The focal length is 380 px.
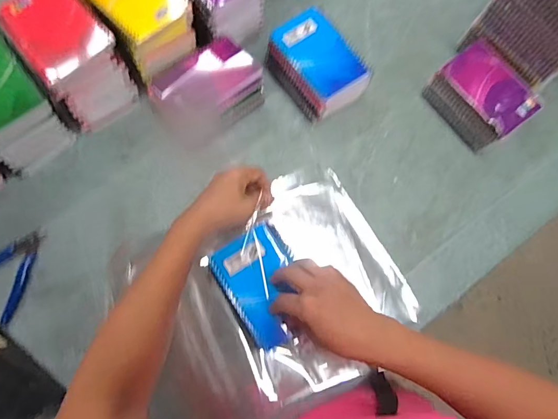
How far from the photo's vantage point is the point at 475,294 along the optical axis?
1391mm

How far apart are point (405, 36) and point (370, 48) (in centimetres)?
6.3

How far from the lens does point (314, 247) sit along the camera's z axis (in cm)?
54.2

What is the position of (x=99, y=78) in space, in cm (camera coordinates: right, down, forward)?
(-23.4, -17.0, 49.8)

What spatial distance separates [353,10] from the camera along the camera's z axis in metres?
0.64

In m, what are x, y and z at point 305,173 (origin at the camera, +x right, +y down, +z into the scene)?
(0.038, -0.052, 0.554)

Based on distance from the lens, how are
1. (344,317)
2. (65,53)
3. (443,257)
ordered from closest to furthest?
(344,317)
(65,53)
(443,257)

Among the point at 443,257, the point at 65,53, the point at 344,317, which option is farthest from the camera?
the point at 443,257

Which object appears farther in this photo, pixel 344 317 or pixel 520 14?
pixel 520 14

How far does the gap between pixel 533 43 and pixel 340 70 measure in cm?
25.4

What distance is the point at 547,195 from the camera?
56.7cm

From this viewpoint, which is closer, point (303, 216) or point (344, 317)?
point (344, 317)

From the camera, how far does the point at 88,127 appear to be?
542 mm

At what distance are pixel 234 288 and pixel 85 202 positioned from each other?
252 millimetres

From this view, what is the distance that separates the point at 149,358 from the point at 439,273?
38.7 cm

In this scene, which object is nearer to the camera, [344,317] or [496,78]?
[344,317]

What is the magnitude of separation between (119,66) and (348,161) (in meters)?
0.34

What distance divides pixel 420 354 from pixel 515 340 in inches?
51.24

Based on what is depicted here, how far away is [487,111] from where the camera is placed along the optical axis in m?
0.53

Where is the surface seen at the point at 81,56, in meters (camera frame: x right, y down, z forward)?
(-0.245, -0.189, 0.475)

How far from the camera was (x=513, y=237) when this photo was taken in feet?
1.79

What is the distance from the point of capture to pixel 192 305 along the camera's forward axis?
50.0 centimetres

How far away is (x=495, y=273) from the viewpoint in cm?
139.7
